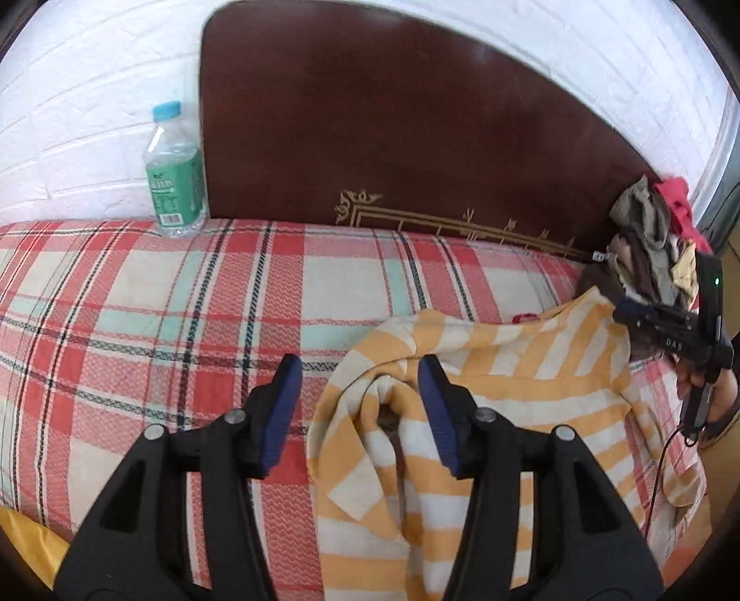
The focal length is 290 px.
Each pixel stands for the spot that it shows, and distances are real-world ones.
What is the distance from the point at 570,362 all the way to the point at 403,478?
0.228m

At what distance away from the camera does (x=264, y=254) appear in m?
0.269

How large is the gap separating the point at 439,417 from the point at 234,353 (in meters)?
0.165

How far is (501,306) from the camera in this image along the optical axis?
28.1 centimetres

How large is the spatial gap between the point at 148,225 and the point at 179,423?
0.802 ft

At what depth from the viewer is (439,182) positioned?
0.295 meters

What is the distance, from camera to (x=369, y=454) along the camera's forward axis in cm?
14.9

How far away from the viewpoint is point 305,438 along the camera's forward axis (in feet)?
0.560

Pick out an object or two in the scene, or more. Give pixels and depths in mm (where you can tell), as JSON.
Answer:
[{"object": "headboard", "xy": [393, 139], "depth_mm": 255}, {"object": "white brick wall", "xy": [93, 93]}, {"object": "water bottle", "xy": [174, 176]}, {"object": "plaid bedspread", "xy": [162, 324], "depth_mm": 199}]

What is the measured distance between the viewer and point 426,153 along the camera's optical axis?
26.8cm

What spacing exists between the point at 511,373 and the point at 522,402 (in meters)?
0.029

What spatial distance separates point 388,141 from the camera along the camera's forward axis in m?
0.256

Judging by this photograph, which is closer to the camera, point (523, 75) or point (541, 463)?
point (541, 463)

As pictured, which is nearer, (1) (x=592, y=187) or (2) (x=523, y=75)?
(2) (x=523, y=75)

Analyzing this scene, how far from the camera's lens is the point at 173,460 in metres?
0.060

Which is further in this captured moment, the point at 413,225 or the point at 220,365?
the point at 413,225

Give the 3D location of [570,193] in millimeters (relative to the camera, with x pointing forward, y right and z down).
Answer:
(304, 298, -142)

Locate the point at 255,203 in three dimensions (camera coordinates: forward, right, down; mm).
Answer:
(294, -118, -102)
